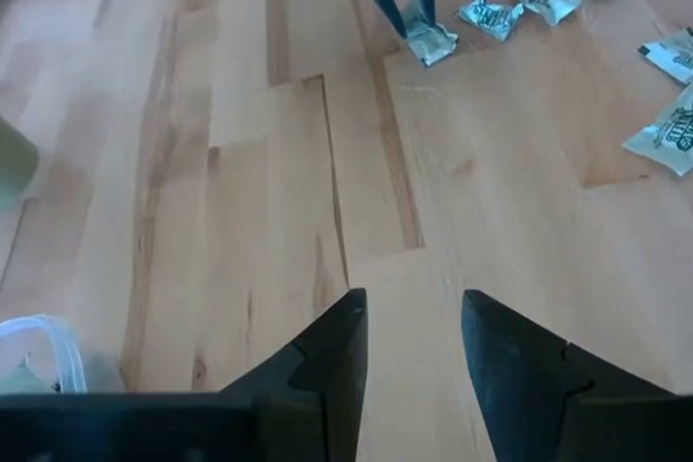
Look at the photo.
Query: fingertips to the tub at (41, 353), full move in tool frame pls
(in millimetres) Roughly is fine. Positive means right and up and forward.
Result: (-204, -90, +102)
